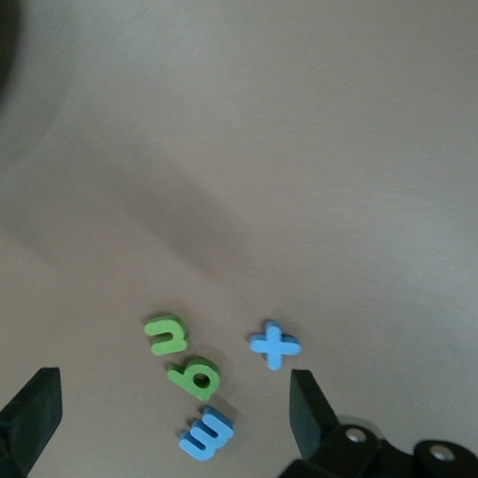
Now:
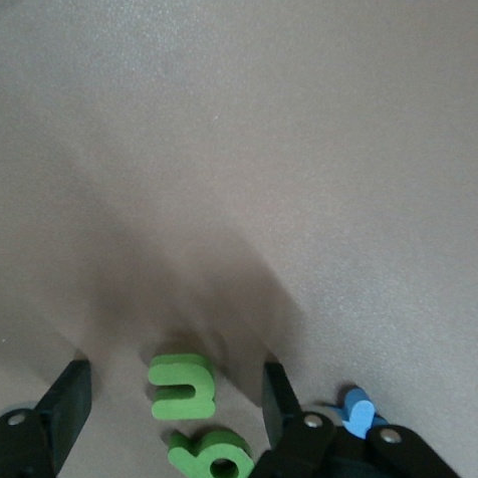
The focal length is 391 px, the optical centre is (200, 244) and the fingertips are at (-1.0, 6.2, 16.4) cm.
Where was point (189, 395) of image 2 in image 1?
[169, 338]
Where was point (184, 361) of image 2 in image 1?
[164, 319]
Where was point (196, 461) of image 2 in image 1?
[183, 377]
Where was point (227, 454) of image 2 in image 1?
[201, 370]
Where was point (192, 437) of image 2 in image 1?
[181, 364]
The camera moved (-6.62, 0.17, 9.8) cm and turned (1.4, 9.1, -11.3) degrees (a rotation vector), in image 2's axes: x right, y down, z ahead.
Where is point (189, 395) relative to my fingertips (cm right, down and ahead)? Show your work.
In image 1: (169, 338)
Lens distortion: small
With the camera's turn undone = (169, 338) rotated by (-1.4, -9.1, 11.3) degrees = (85, 337)
Shift in x = 85 - 189 = -104 px
Pixels from centre = 85 - 200 = -115 px
Depth = (focal length * move right - pixels from centre * move ahead) / shift = (391 * (-6.62) - (-115) * 9.8) / (-104) = (-2588.42 - (-1127)) / (-104) = -1461.42 / (-104) = 14.1 cm
Right of the camera = (x - centre x) * depth / focal length = (189 - 200) * 14.1 / 391 = -0.4 cm
Down from the camera = (y - centre y) * depth / focal length = (395 - 244) * 14.1 / 391 = 5.4 cm
Offset = (right, down, depth) - fingertips = (-0.4, 5.4, 14.1) - (-1.0, 6.2, 16.4) = (0.6, -0.8, -2.3) cm
Would closing now pinch that exact spot? yes
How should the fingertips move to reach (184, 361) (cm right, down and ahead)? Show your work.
In image 1: (164, 319)
Lens distortion: small
With the camera's turn undone = (164, 319) rotated by (-1.4, -9.1, 11.3) degrees = (84, 316)
Shift in x = 84 - 184 = -100 px
Pixels from centre = 84 - 200 = -116 px
Depth = (focal length * move right - pixels from centre * move ahead) / shift = (391 * (-6.62) - (-116) * 9.8) / (-100) = (-2588.42 - (-1136.8)) / (-100) = -1451.62 / (-100) = 14.5 cm
Right of the camera = (x - centre x) * depth / focal length = (184 - 200) * 14.5 / 391 = -0.6 cm
Down from the camera = (y - centre y) * depth / focal length = (361 - 244) * 14.5 / 391 = 4.3 cm
Offset = (right, down, depth) - fingertips = (-0.6, 4.3, 14.5) - (-1.0, 6.2, 16.4) = (0.4, -1.9, -1.9) cm
Would closing now pinch that exact spot? no
